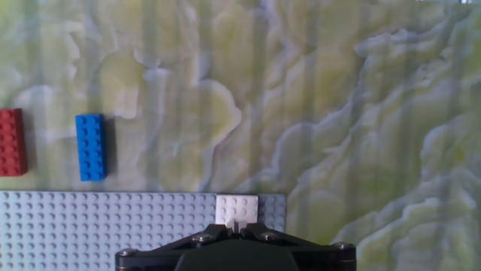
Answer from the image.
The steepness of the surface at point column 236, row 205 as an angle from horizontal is 4°.
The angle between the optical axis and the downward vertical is 10°.
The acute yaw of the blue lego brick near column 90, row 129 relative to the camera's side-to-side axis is 90°.
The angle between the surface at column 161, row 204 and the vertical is 87°.
